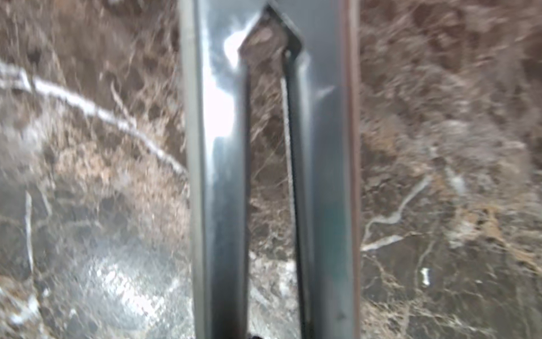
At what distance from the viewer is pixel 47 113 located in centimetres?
19.6

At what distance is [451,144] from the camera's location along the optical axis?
22.1cm

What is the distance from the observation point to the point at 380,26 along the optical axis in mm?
212

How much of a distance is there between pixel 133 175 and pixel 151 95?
0.042 metres

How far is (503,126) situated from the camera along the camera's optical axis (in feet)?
0.733

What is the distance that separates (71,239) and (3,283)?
0.046 meters

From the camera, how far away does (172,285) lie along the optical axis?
0.687ft

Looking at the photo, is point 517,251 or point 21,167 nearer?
point 21,167

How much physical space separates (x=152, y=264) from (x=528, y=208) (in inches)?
8.03

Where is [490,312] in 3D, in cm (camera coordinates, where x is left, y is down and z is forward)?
(-11.4, 7.0, 23.0)

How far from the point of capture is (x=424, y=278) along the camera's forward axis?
8.86 inches

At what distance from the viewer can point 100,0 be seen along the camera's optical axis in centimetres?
19.4

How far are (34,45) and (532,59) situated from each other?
0.887ft

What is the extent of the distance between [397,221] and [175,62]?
0.478 ft

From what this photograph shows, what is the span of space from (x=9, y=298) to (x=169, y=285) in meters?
0.092

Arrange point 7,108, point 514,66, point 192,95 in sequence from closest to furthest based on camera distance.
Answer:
point 192,95 → point 7,108 → point 514,66

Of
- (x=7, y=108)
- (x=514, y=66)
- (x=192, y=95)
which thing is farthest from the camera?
(x=514, y=66)

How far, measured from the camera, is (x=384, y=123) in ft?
0.710

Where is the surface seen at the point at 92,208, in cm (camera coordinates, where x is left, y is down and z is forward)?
(10.0, 2.0, 20.2)

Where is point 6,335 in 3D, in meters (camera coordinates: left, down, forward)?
(0.150, 0.088, 0.202)

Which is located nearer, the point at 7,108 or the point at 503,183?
the point at 7,108

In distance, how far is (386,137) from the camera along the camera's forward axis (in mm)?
217
